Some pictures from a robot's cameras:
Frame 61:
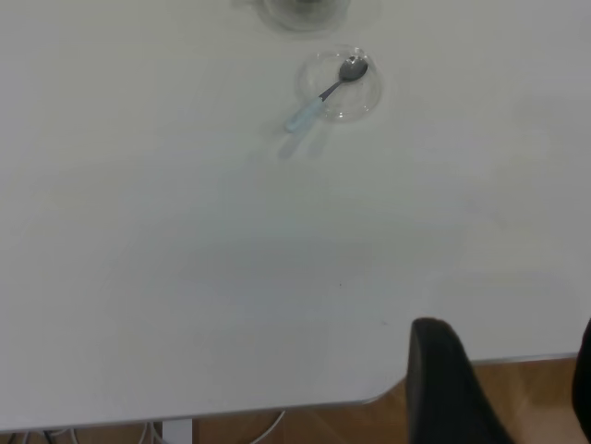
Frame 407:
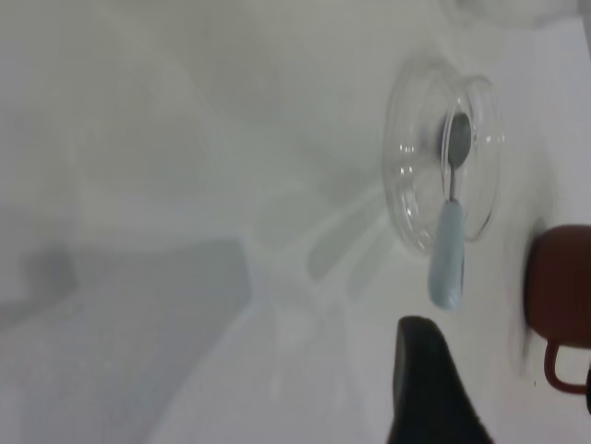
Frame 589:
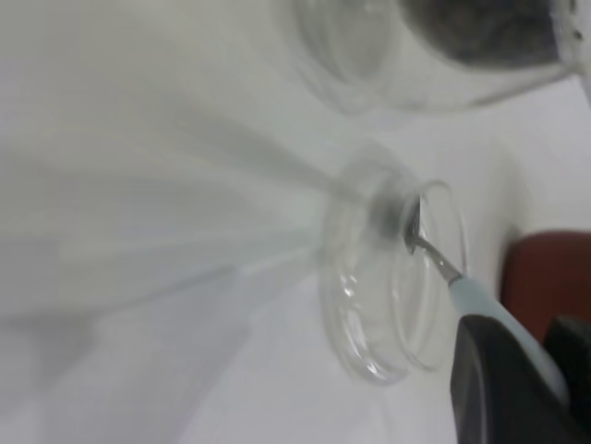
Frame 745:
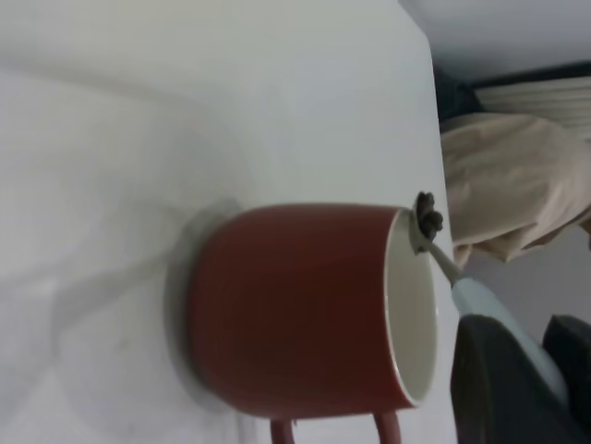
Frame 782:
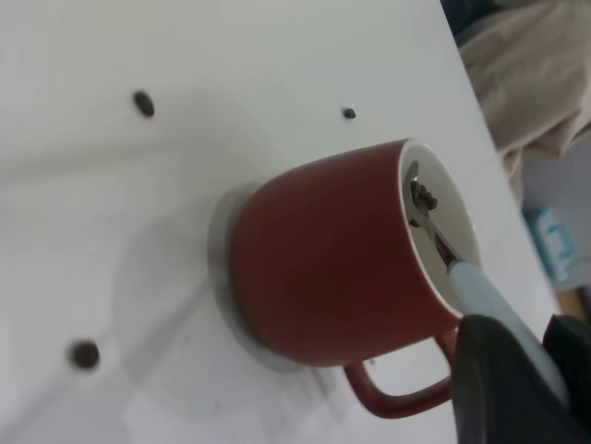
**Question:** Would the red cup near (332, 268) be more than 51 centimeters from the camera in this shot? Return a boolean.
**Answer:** false

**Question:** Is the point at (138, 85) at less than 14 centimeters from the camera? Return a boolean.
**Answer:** false

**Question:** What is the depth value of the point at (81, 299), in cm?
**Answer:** 19

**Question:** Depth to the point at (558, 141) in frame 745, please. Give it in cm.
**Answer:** 93

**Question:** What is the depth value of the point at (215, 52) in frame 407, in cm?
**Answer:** 15

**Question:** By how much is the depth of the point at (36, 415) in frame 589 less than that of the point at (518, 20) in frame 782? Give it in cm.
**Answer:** 80

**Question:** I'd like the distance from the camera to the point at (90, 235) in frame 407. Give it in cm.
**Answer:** 13

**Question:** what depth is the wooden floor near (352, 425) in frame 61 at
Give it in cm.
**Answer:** 131

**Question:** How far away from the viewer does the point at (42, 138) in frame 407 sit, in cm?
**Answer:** 12

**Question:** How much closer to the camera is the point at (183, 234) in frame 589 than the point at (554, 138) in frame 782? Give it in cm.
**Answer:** 76

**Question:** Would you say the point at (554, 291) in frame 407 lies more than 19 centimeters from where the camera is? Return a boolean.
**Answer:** true

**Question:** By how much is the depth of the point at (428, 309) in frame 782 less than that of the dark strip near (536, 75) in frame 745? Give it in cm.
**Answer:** 95

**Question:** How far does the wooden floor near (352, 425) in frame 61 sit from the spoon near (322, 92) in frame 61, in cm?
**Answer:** 95

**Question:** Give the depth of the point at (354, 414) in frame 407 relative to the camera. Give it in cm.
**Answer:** 23

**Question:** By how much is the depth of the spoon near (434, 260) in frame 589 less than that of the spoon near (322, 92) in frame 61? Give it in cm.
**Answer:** 29

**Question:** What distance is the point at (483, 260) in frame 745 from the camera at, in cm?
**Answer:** 143

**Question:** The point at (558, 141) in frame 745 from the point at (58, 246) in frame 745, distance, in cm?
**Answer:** 91

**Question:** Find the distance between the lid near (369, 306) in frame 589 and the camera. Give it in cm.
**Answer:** 22

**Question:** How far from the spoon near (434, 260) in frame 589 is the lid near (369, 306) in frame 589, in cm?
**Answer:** 7

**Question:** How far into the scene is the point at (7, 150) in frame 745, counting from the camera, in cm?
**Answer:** 17

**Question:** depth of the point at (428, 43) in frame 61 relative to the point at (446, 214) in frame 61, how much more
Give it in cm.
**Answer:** 9

